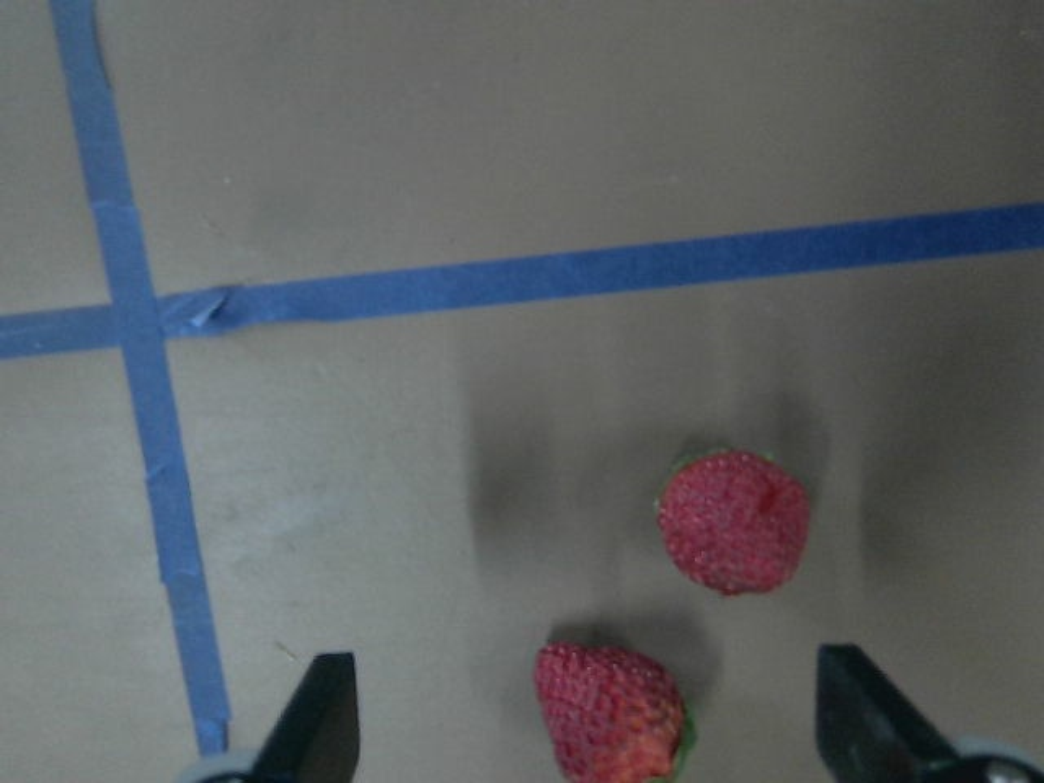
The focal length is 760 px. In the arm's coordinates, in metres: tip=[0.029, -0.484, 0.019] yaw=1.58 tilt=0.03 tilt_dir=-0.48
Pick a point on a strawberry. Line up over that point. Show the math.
Strawberry: pixel (617, 721)
Going straight down, the gripper lands at: (576, 620)
Gap right in the picture ≈ 0.008 m
Gap up in the picture ≈ -0.012 m
Picture right, in the arm's axes = (cos(yaw), sin(yaw)) = (cos(1.58), sin(1.58)) = (-0.009, 1.000)
Picture up, in the arm's axes = (-sin(yaw), cos(yaw)) = (-1.000, -0.009)
Move = gap right × picture right + gap up × picture up = 0.008 × (-0.009, 1.000) + (-0.012) × (-1.000, -0.009) = (0.012, 0.008) m
New position = tip + move = (0.029, -0.484) + (0.012, 0.008) = (0.041, -0.476) m
Distance to move = √(0.012² + 0.008²) = 0.014 m
Lined up already (within 0.02 m)? 0.014 < 0.02, so yes
